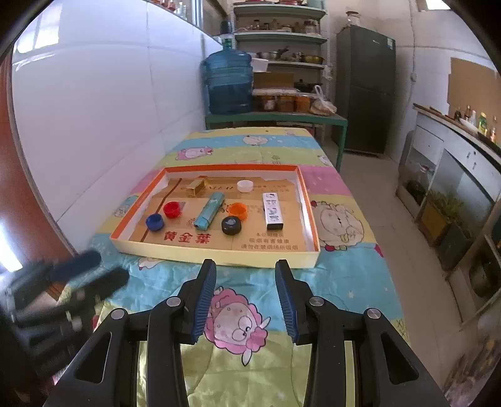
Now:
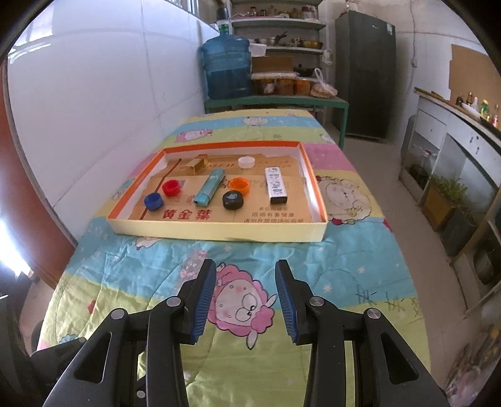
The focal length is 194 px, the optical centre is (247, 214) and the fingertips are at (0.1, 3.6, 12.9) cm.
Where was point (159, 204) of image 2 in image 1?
[160, 225]
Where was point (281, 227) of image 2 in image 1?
[276, 254]
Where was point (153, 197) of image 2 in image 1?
[154, 218]
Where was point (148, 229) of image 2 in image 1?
[150, 250]
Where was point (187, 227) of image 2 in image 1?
[187, 251]
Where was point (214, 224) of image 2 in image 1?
[213, 249]
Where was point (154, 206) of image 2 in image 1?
[156, 227]
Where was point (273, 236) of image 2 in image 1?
[268, 262]
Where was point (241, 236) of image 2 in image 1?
[238, 261]
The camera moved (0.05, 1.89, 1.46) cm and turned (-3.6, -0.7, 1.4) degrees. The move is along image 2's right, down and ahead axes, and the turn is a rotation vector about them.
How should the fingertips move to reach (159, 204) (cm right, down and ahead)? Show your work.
Same point in image 1: (160, 225)
Lens distortion: too large to triangulate
Depth ≈ 28.3 cm
Right of the camera ≈ -13.8 cm
Down from the camera ≈ -1.6 cm
Offset = (right, down, depth) - fingertips = (-13.8, -1.6, 28.3) - (0.1, 3.6, 12.9) = (-13.9, -5.2, 15.4) cm
If I closed now, would that point be between the fingertips? no
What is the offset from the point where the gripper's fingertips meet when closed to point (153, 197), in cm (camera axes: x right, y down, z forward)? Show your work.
Same point in image 1: (154, 218)
Lens distortion: too large to triangulate
Depth ≈ 28.9 cm
Right of the camera ≈ -15.3 cm
Down from the camera ≈ -2.8 cm
Offset = (right, down, depth) - fingertips = (-15.3, -2.8, 28.9) - (0.1, 3.6, 12.9) = (-15.4, -6.4, 16.0) cm
If I closed now, would that point be between the fingertips? no
